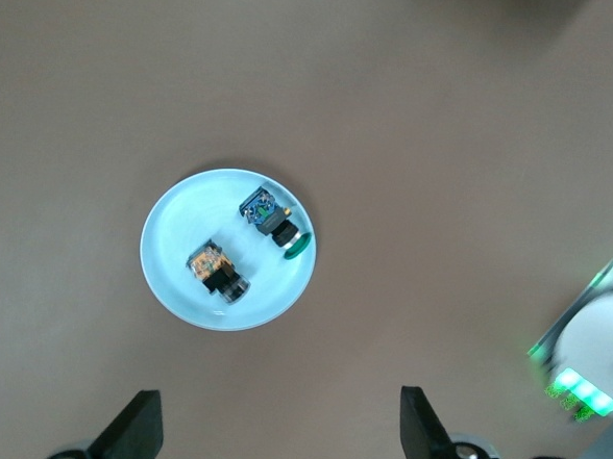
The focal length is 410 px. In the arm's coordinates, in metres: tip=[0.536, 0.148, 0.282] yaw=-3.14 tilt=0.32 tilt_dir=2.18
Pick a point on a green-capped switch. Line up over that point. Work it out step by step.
Green-capped switch: pixel (275, 225)
Spot straight below the gripper: (249, 217)
Gap right in the picture ≈ 0.027 m
Gap up in the picture ≈ -0.010 m
Picture right, in the arm's axes = (cos(yaw), sin(yaw)) = (cos(-3.14), sin(-3.14)) = (-1.000, -0.002)
Picture up, in the arm's axes = (-sin(yaw), cos(yaw)) = (0.002, -1.000)
Move = gap right × picture right + gap up × picture up = 0.027 × (-1.000, -0.002) + (-0.010) × (0.002, -1.000) = (-0.027, 0.010) m
Goal = tip + move = (0.536, 0.148) + (-0.027, 0.010) = (0.509, 0.158) m
Length of the move = √((-0.027)² + 0.010²) = 0.029 m
Lined up before the move (within 0.02 m)? 0.029 ≥ 0.02, so no
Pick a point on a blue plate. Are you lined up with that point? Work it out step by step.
Blue plate: pixel (171, 251)
Spot straight below the gripper: (249, 217)
Gap right in the picture ≈ -0.086 m
Gap up in the picture ≈ -0.040 m
Picture right, in the arm's axes = (cos(yaw), sin(yaw)) = (cos(-3.14), sin(-3.14)) = (-1.000, -0.002)
Picture up, in the arm's axes = (-sin(yaw), cos(yaw)) = (0.002, -1.000)
Move = gap right × picture right + gap up × picture up = -0.086 × (-1.000, -0.002) + (-0.040) × (0.002, -1.000) = (0.086, 0.040) m
Goal = tip + move = (0.536, 0.148) + (0.086, 0.040) = (0.622, 0.188) m
Length of the move = √(0.086² + 0.040²) = 0.095 m
Lined up (within 0.02 m)? 0.095 ≥ 0.02, so no
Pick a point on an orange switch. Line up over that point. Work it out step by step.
Orange switch: pixel (219, 274)
Spot straight below the gripper: (249, 217)
Gap right in the picture ≈ -0.035 m
Gap up in the picture ≈ -0.059 m
Picture right, in the arm's axes = (cos(yaw), sin(yaw)) = (cos(-3.14), sin(-3.14)) = (-1.000, -0.002)
Picture up, in the arm's axes = (-sin(yaw), cos(yaw)) = (0.002, -1.000)
Move = gap right × picture right + gap up × picture up = -0.035 × (-1.000, -0.002) + (-0.059) × (0.002, -1.000) = (0.035, 0.059) m
Goal = tip + move = (0.536, 0.148) + (0.035, 0.059) = (0.571, 0.207) m
Length of the move = √(0.035² + 0.059²) = 0.069 m
Lined up before the move (within 0.02 m)? 0.069 ≥ 0.02, so no
